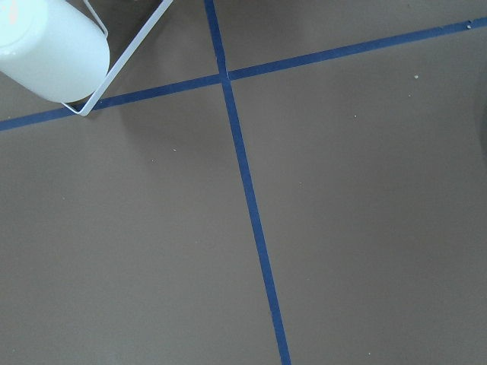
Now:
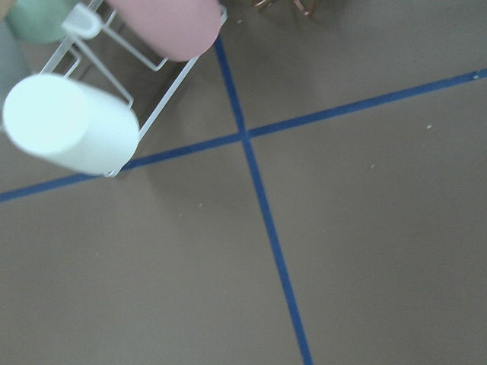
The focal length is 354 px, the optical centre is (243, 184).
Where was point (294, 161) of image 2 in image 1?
[276, 107]
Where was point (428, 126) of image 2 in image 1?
[416, 76]
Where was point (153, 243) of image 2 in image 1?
[125, 187]
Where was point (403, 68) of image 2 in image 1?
[395, 13]
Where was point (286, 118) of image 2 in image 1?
[270, 60]
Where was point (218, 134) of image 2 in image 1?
[197, 75]
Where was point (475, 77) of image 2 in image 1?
[469, 26]
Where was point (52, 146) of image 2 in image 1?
[3, 51]
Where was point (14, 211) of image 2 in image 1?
out of view
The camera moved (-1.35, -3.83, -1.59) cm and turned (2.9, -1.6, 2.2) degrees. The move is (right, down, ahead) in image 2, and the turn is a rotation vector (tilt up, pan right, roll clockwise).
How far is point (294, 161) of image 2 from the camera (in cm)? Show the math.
Match in image 1: (276, 107)
Lens distortion: small
Without the rotation = (276, 107) rotated by (-2.9, 1.6, -2.2) degrees = (283, 124)
Disparity in y = 124 - 161 = -37 px
Pixels from centre = 124 - 184 = -60 px
Depth = (focal length * move down - pixels from centre * move ahead) / disparity = (354 * (-3.83) - (-60) * (-1.59)) / (-37) = (-1355.82 - 95.4) / (-37) = -1451.22 / (-37) = 39.2 cm
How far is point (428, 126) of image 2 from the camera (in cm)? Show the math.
Match in image 1: (416, 76)
Lens distortion: small
Without the rotation = (416, 76) rotated by (-2.9, 1.6, -2.2) degrees = (422, 87)
Disparity in y = 87 - 126 = -39 px
Pixels from centre = 87 - 184 = -97 px
Depth = (focal length * move down - pixels from centre * move ahead) / disparity = (354 * (-3.83) - (-97) * (-1.59)) / (-39) = (-1355.82 - 154.23) / (-39) = -1510.05 / (-39) = 38.7 cm
